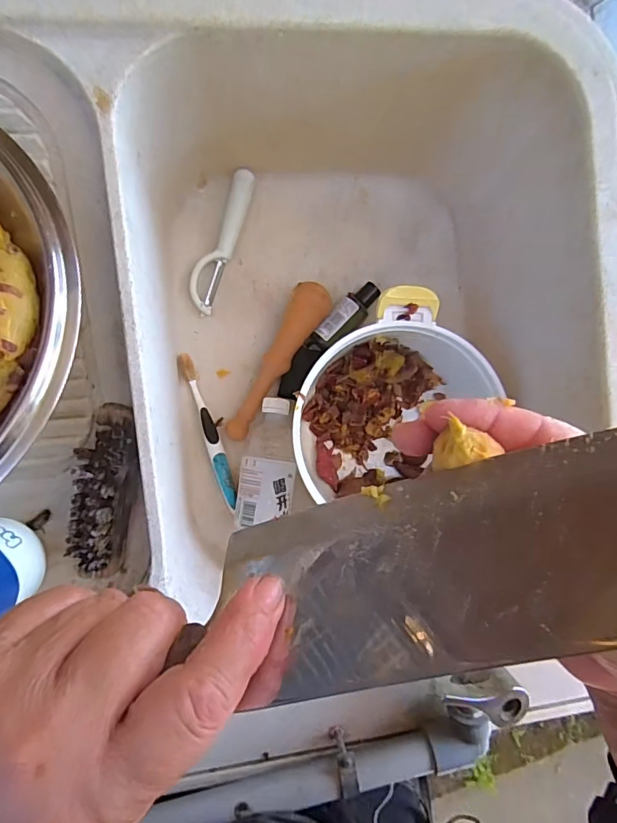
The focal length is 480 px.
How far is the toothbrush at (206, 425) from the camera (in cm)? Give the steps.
Edges: (181, 354), (234, 512)
Actual size across the line of sight ~ 18.3 cm
Apparent size = sqrt((234 - 181)**2 + (512 - 354)**2) = 167 px
Distance = focal length * actual size / apparent size = 480 * 18.3 / 167 = 52.6 cm
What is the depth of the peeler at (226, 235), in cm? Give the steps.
Edges: (247, 168), (195, 307)
Actual size across the line of sight ~ 16.1 cm
Apparent size = sqrt((247 - 195)**2 + (307 - 168)**2) = 148 px
Distance = focal length * actual size / apparent size = 480 * 16.1 / 148 = 52.2 cm
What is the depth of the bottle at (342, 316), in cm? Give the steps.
Edges: (371, 281), (313, 350)
Actual size across the line of sight ~ 10.2 cm
Apparent size = sqrt((371 - 313)**2 + (350 - 281)**2) = 90 px
Distance = focal length * actual size / apparent size = 480 * 10.2 / 90 = 54.4 cm
